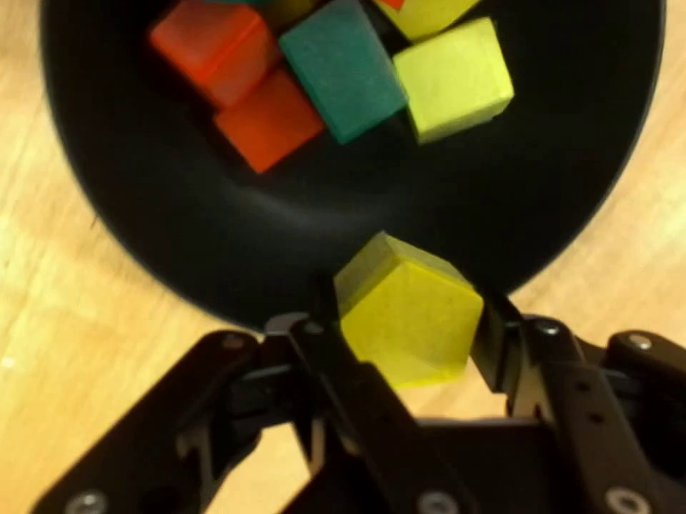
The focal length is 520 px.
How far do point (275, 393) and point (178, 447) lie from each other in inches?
1.33

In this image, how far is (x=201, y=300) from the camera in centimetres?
17.3

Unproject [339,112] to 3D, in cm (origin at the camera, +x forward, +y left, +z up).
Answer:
(17.9, 0.1, 4.9)

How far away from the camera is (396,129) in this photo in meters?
0.21

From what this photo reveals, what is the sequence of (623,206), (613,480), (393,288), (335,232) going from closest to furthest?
1. (613,480)
2. (393,288)
3. (335,232)
4. (623,206)

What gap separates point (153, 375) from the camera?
0.26 metres

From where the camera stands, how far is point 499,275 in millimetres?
197

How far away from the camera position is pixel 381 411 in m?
0.09

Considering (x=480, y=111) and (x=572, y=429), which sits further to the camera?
(x=480, y=111)

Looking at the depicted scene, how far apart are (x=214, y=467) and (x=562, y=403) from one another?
66 millimetres

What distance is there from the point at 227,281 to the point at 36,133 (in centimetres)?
10.1

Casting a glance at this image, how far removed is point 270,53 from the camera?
0.569ft

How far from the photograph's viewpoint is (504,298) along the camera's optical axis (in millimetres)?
147

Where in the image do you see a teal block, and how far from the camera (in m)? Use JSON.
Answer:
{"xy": [345, 72], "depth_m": 0.175}

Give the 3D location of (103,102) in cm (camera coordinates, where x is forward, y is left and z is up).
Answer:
(15.8, 7.4, 4.8)

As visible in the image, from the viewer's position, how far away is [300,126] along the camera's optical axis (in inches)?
7.44

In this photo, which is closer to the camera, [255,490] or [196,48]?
[196,48]

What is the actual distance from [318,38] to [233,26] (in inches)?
1.09
